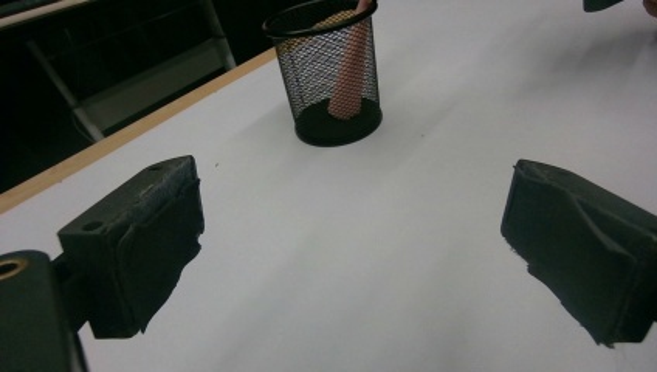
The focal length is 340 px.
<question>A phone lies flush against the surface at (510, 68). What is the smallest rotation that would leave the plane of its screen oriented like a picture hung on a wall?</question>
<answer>90°.</answer>
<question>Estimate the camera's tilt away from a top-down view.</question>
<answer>51°.</answer>
